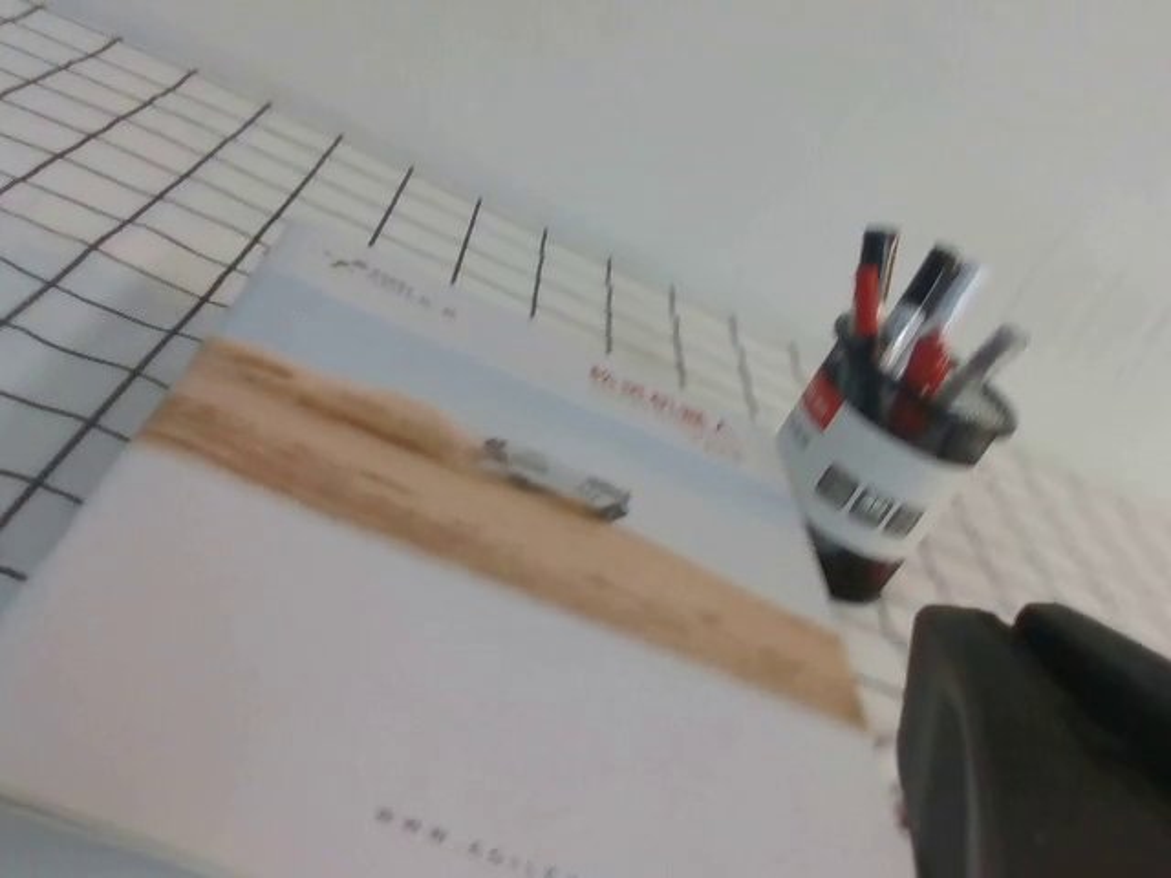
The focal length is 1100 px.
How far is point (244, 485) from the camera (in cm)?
27.3
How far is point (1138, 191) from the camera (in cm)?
74.0
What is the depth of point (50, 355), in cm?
39.5
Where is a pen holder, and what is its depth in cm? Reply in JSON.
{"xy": [875, 456], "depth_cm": 47.7}
